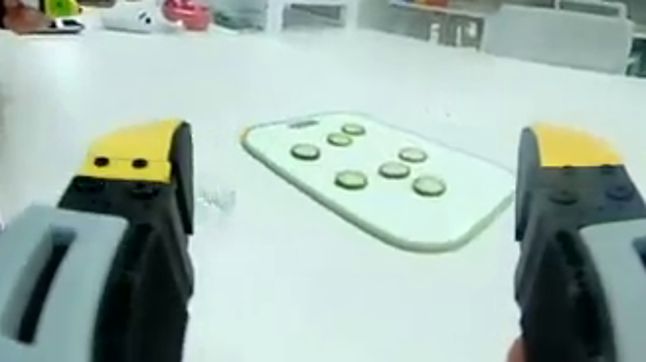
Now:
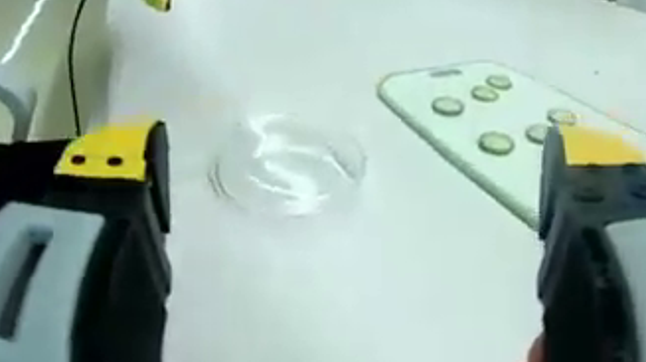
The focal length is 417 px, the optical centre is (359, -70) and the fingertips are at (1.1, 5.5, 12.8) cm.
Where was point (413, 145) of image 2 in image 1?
[276, 185]
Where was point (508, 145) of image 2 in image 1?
[362, 181]
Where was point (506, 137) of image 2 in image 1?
[360, 174]
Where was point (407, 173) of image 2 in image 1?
[274, 209]
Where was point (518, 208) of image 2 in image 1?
[377, 232]
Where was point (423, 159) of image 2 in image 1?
[287, 196]
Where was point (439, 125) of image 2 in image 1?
[298, 168]
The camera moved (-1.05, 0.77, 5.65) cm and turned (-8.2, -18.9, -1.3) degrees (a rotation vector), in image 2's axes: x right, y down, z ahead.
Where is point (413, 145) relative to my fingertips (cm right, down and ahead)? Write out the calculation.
Same point in image 1: (276, 185)
Lens distortion: too large to triangulate
Depth by eye ≈ 31.7 cm
Right of the camera ≈ 4.6 cm
Down from the camera ≈ 18.2 cm
From the fingertips = (right, down, depth) − fingertips = (4.6, 18.2, 31.7) − (1.1, 5.5, 12.8) = (3.5, 12.7, 18.9) cm
Between the fingers? no
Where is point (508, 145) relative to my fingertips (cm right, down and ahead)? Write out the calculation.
Same point in image 1: (362, 181)
Lens distortion: too large to triangulate
Depth by eye ≈ 30.4 cm
Right of the camera ≈ 12.7 cm
Down from the camera ≈ 18.3 cm
From the fingertips = (right, down, depth) − fingertips = (12.7, 18.3, 30.4) − (1.1, 5.5, 12.8) = (11.6, 12.8, 17.6) cm
Between the fingers? no
